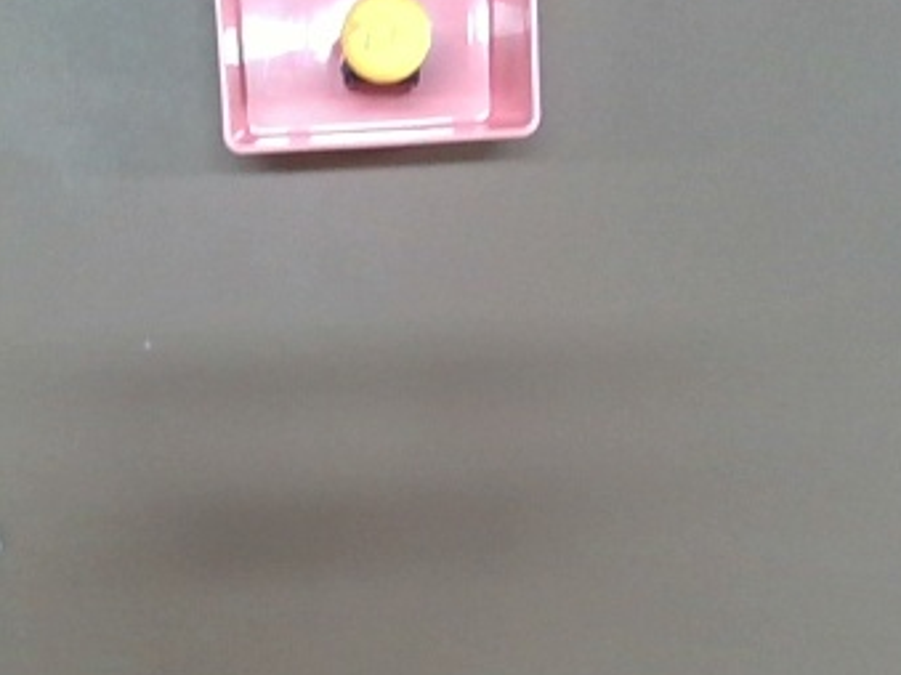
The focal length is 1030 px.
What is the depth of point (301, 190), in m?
0.540
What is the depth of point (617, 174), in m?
0.543
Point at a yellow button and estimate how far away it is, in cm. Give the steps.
Pixel: (389, 27)
Opposite edges: (341, 37), (431, 37)
Apparent size = 431 − 341 = 90 px
True size ≈ 3.9 cm
Distance = focal length × true size / apparent size = 1030 × 3.9 / 90 = 44.6 cm
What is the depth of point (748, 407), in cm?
56.9
